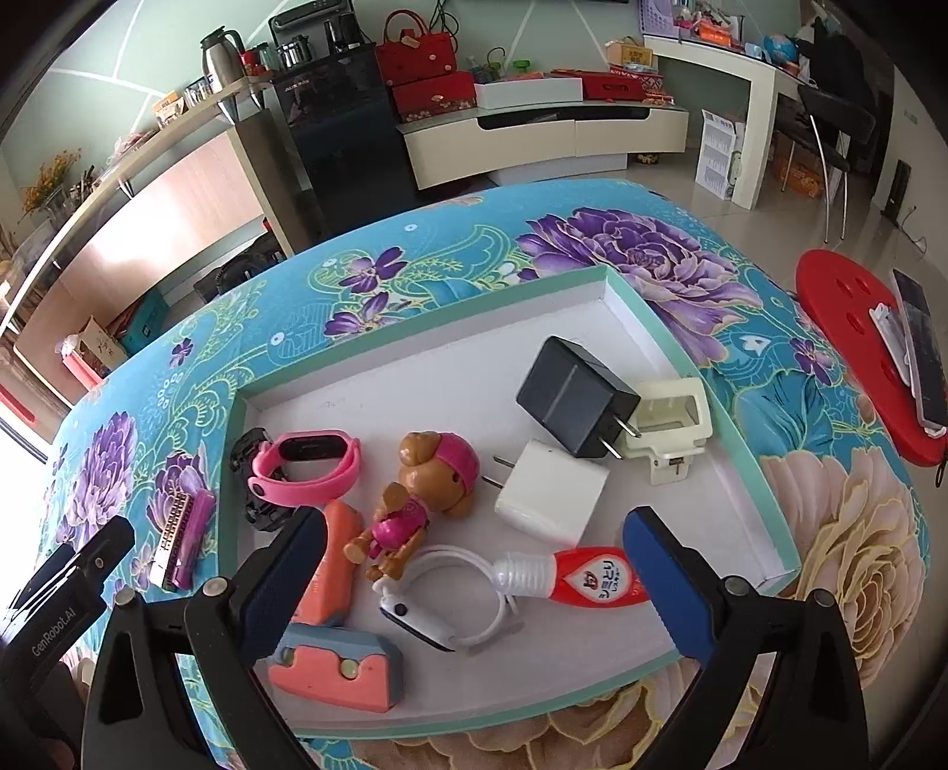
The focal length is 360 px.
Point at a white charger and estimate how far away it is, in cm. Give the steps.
Pixel: (548, 498)
Endpoints: (523, 531), (556, 448)
Size in the image = sqrt((556 - 523)^2 + (531 - 448)^2) = 89 px
Real size: about 4.1 cm
Distance = focal length * real size / size in the image = 360 * 4.1 / 89 = 16.6 cm
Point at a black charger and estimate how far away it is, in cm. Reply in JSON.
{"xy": [570, 391], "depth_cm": 16.5}
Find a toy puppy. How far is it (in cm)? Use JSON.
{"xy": [439, 469], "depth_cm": 16.2}
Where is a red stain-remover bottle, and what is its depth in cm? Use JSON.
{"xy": [593, 576], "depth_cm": 13.2}
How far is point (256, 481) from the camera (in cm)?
16.2
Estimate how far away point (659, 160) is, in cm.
135.1
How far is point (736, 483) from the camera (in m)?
0.15
